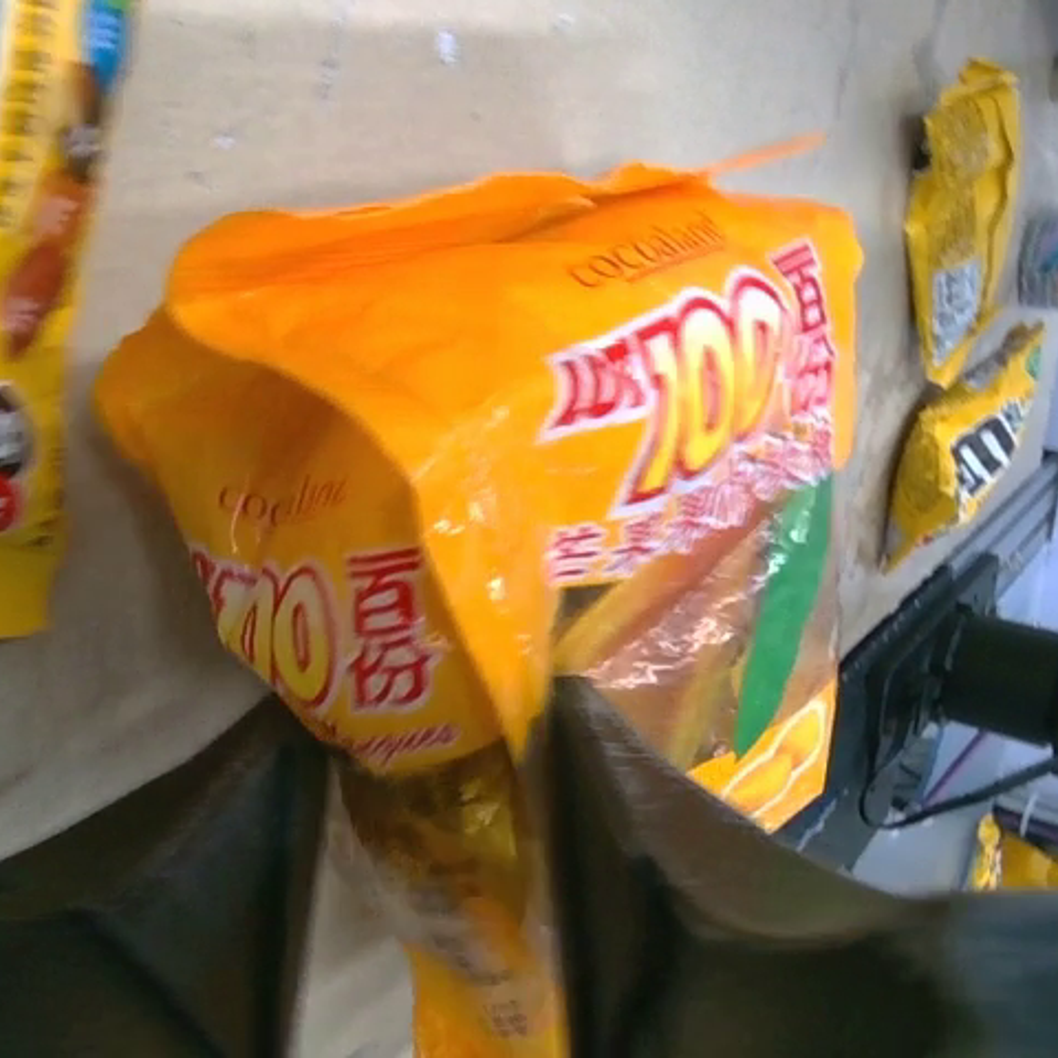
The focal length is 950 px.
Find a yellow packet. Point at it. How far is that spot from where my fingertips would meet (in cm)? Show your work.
Where the fingertips would meet: pixel (438, 698), depth ~ 14.8 cm
Yellow packet: pixel (964, 192), depth ~ 36.3 cm
Ahead = object depth - fingertip depth = 36.3 - 14.8 = 21.5 cm
Right of the fingertips ~ 19.2 cm
Down from the fingertips ~ -15.8 cm
Distance = sqrt(ahead**2 + right**2 + down**2) = sqrt(21.5**2 + 19.2**2 + (-15.8)**2) = 32.9 cm
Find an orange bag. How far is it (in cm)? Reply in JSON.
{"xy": [477, 397], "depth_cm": 9.8}
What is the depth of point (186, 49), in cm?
13.6
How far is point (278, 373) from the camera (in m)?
0.097
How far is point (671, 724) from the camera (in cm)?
15.2
